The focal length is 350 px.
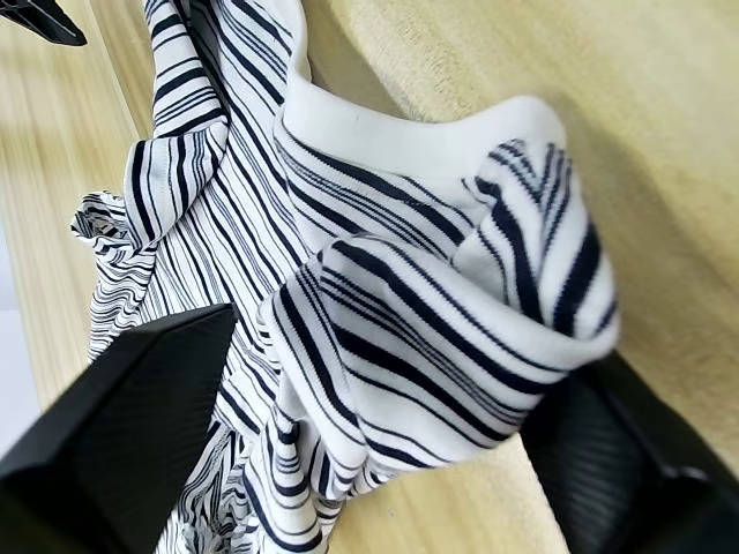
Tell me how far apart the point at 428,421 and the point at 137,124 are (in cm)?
28.3

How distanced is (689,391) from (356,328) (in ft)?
0.219

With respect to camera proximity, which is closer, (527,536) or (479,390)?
(479,390)

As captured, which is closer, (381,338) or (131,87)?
(381,338)

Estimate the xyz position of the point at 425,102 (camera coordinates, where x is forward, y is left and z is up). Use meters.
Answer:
(0.103, -0.015, 0.057)

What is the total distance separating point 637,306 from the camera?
7.0cm

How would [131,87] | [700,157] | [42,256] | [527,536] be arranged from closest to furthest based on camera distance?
1. [700,157]
2. [527,536]
3. [131,87]
4. [42,256]

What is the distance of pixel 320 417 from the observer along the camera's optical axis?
0.091 metres

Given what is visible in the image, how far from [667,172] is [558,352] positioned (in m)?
0.042

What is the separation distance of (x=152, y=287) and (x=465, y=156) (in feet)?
0.797

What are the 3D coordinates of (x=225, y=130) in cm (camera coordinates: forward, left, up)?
(16.4, 6.9, 7.7)

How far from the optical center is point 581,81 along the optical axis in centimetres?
7.5

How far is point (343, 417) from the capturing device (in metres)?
0.087

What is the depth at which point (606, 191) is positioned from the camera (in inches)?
2.89

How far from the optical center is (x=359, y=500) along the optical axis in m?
0.141

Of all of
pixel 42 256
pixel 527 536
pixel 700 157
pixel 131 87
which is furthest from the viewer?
pixel 42 256

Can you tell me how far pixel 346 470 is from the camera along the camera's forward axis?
115 millimetres

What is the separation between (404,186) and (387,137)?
0.064 feet

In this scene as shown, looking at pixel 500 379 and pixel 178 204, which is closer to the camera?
pixel 500 379

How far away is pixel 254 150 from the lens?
0.504 ft

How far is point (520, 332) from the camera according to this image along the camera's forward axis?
62 millimetres

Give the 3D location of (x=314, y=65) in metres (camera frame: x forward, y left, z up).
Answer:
(0.130, 0.022, 0.085)

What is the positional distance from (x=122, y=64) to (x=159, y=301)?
178 millimetres
